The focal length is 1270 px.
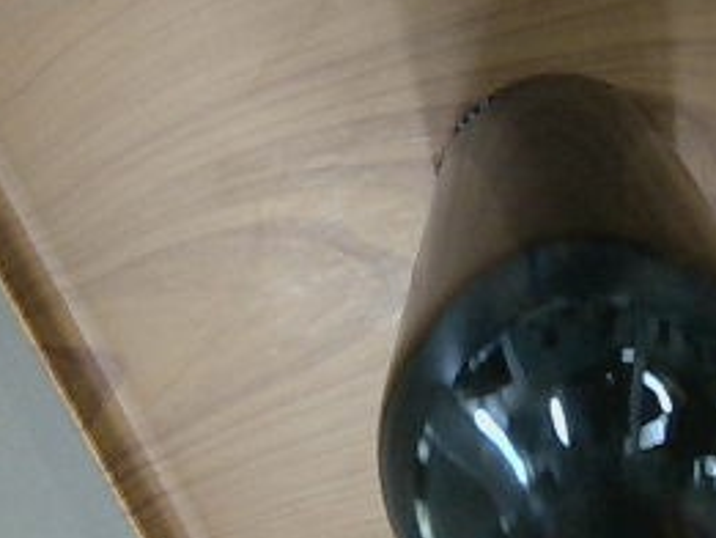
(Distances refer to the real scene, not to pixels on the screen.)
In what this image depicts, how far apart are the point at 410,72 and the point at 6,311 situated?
0.135m

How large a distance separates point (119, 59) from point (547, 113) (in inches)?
4.61

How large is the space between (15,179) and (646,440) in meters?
0.228

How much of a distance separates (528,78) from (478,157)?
0.153ft

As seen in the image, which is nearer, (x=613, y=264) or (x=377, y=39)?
(x=613, y=264)

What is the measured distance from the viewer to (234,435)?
1.278ft

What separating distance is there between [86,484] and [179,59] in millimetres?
136

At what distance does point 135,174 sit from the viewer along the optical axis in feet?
1.184

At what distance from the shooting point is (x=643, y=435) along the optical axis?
0.188 m

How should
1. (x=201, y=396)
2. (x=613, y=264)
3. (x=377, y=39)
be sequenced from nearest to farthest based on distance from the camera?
(x=613, y=264) < (x=377, y=39) < (x=201, y=396)

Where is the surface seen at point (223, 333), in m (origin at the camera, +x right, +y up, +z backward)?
(-0.038, -0.018, -0.377)

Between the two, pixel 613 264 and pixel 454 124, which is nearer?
pixel 613 264

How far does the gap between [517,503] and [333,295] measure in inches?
7.25

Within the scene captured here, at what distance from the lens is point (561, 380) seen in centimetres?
19.5

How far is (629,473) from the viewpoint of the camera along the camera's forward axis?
18.3cm

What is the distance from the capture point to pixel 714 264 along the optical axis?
21.8cm

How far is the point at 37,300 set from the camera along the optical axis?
0.375m

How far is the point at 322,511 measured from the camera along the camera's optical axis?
1.306 ft

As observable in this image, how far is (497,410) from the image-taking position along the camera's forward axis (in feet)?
0.650

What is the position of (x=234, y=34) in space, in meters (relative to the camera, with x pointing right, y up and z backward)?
(-0.033, 0.063, -0.345)

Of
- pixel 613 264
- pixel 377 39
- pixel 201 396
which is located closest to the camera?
pixel 613 264

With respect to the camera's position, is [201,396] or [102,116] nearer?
[102,116]

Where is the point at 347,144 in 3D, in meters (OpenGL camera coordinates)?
(-0.003, 0.035, -0.353)
